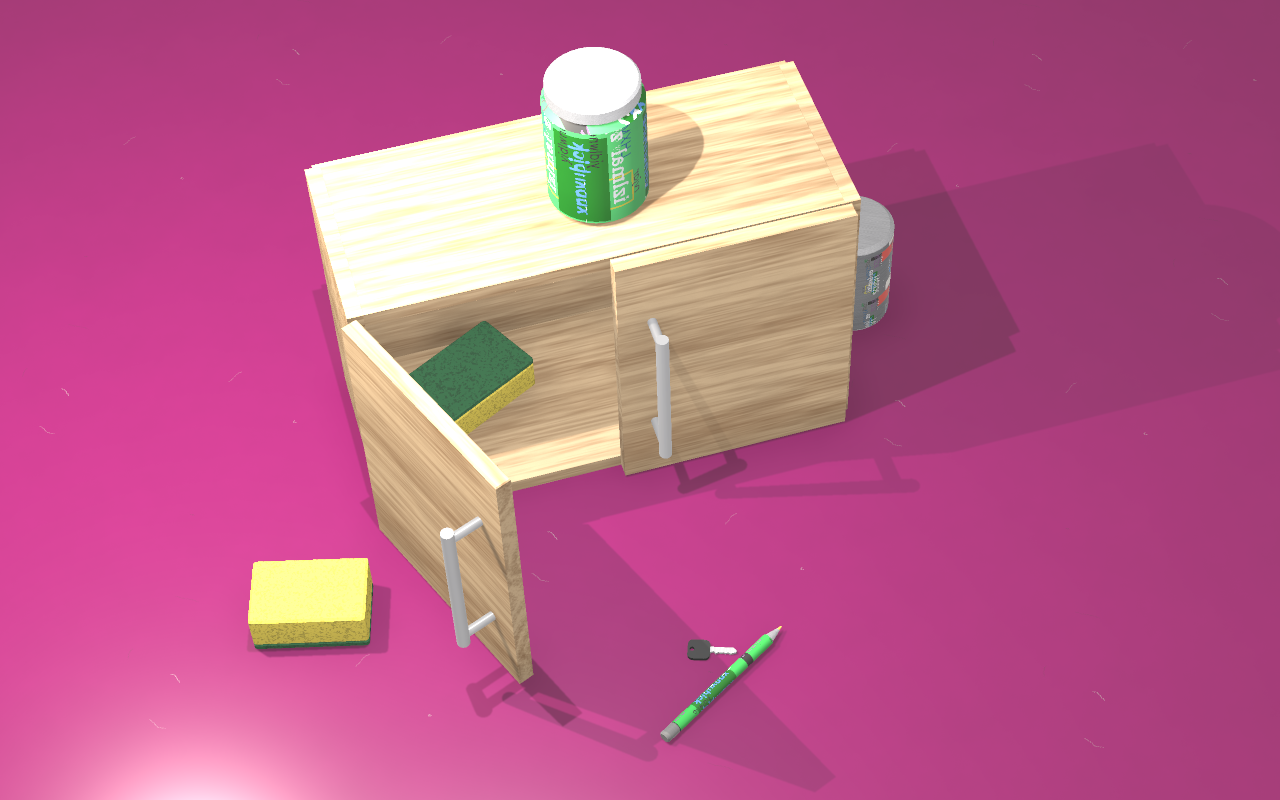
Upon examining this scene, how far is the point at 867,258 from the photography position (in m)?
2.10

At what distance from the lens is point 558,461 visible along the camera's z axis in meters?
2.07

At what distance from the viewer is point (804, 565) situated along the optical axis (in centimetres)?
201.3

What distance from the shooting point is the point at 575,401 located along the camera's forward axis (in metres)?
2.12

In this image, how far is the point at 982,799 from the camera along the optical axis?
1.87m

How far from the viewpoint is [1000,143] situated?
232.6 cm

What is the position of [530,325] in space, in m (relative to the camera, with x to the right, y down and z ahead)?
(-0.101, -0.069, 2.175)

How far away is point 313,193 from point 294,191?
387mm

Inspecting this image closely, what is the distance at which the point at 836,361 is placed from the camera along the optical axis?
2038 millimetres

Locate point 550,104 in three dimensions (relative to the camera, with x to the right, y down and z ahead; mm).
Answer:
(-69, -228, 1821)

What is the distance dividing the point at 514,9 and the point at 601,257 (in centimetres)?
66.8

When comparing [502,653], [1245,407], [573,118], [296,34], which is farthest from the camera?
[296,34]

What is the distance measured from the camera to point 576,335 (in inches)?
85.27

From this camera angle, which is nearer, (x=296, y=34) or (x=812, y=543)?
(x=812, y=543)

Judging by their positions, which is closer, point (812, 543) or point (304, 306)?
point (812, 543)

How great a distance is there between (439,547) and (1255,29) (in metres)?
1.06

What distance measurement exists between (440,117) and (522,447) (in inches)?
17.45
